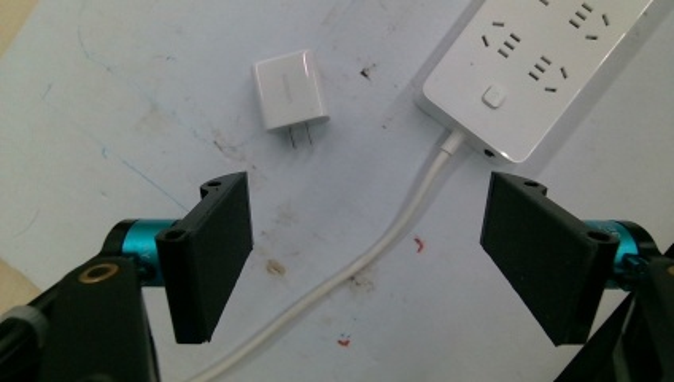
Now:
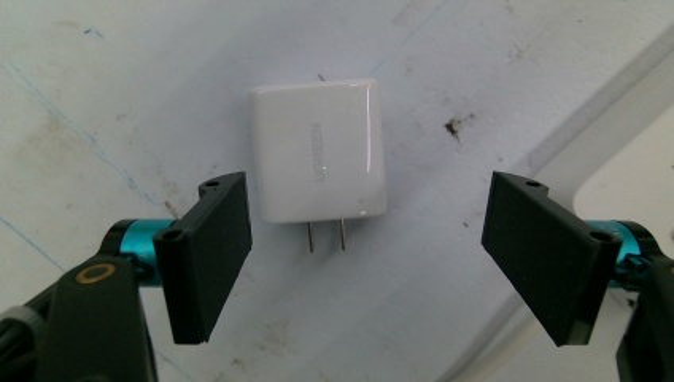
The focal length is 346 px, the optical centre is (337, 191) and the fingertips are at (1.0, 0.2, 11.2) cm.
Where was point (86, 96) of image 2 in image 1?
[169, 91]
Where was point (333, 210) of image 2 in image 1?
[299, 116]
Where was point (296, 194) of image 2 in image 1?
[280, 111]
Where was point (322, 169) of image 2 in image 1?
[290, 97]
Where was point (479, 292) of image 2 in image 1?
[401, 167]
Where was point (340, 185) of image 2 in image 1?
[301, 103]
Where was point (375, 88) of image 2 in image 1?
[311, 53]
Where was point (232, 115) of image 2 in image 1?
[245, 87]
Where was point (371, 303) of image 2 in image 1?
[337, 183]
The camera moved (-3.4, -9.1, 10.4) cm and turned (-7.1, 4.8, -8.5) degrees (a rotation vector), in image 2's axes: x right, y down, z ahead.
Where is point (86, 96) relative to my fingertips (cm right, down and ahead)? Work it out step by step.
Match in image 1: (169, 91)
Lens distortion: small
Without the rotation = (169, 91) rotated by (7.1, -4.8, 8.5) degrees = (144, 8)
Disparity in y = 8 − 96 = -88 px
Pixels from centre = 8 − 191 = -183 px
Depth = (focal length × move down − pixels from centre × move ahead) / disparity = (346 × (-9.1) − (-183) × 10.4) / (-88) = (-3148.6 − (-1903.2)) / (-88) = -1245.4 / (-88) = 14.2 cm
Right of the camera = (x − centre x) × depth / focal length = (86 − 337) × 14.2 / 346 = -10.3 cm
Down from the camera = (y − centre y) × depth / focal length = (96 − 191) × 14.2 / 346 = -3.9 cm
Offset = (right, down, depth) − fingertips = (-10.3, -3.9, 14.2) − (1.0, 0.2, 11.2) = (-11.3, -4.1, 3.0) cm
If I closed now, would that point be between the fingertips? no
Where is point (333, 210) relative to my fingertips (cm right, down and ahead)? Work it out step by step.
Match in image 1: (299, 116)
Lens distortion: small
Without the rotation = (299, 116) rotated by (7.1, -4.8, 8.5) degrees = (283, 61)
Disparity in y = 61 − 210 = -149 px
Pixels from centre = 61 − 191 = -130 px
Depth = (focal length × move down − pixels from centre × move ahead) / disparity = (346 × (-9.1) − (-130) × 10.4) / (-149) = (-3148.6 − (-1352)) / (-149) = -1796.6 / (-149) = 12.1 cm
Right of the camera = (x − centre x) × depth / focal length = (333 − 337) × 12.1 / 346 = -0.1 cm
Down from the camera = (y − centre y) × depth / focal length = (210 − 191) × 12.1 / 346 = 0.7 cm
Offset = (right, down, depth) − fingertips = (-0.1, 0.7, 12.1) − (1.0, 0.2, 11.2) = (-1.1, 0.5, 0.9) cm
If I closed now, would that point be between the fingertips? maybe
